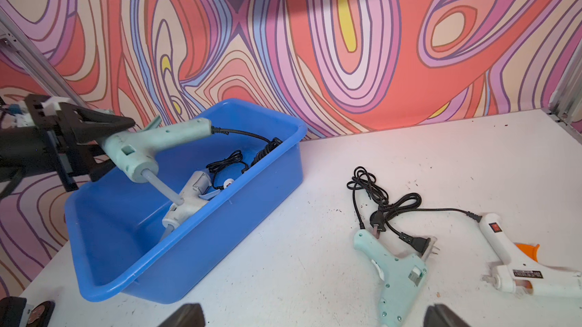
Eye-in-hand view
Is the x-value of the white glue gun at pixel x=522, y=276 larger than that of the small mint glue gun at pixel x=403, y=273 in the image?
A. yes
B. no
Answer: A. yes
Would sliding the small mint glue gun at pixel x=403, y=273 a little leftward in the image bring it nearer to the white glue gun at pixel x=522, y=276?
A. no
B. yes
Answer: A. no
